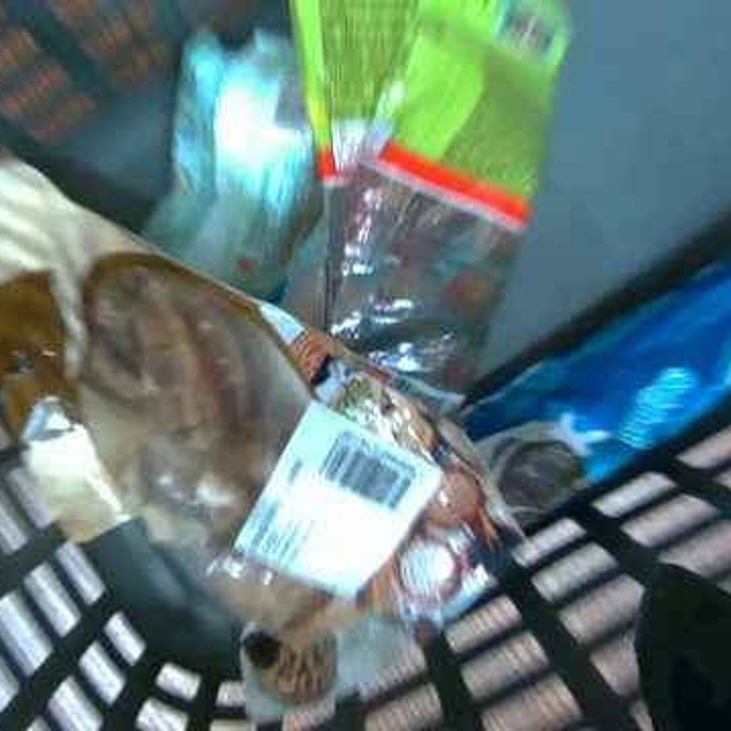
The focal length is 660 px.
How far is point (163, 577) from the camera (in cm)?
28.0
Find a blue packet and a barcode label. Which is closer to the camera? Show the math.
Blue packet: at (610, 396), depth ≈ 23.3 cm
Barcode label: at (352, 486), depth ≈ 19.0 cm
Depths: 19.0 < 23.3
Closer to the camera: barcode label
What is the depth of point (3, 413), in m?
0.269
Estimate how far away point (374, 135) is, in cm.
21.8
